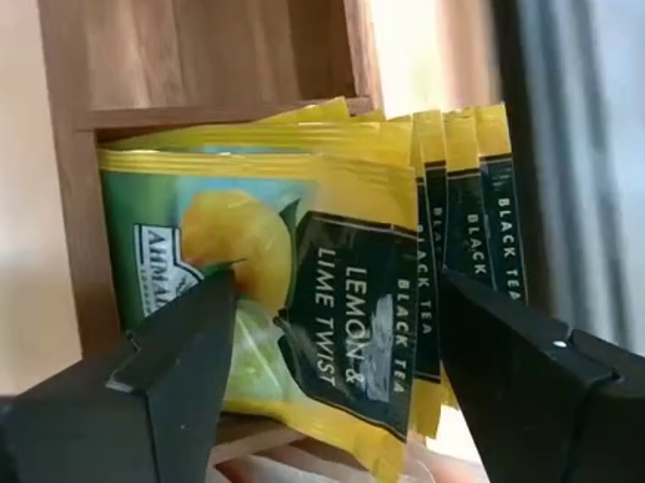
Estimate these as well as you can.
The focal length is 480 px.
true length of the dark label at (346,321): 4.1 centimeters
the dark label at (346,321) physical width: 2.8 centimeters
distance from camera to the dark label at (346,321): 10.1 centimeters
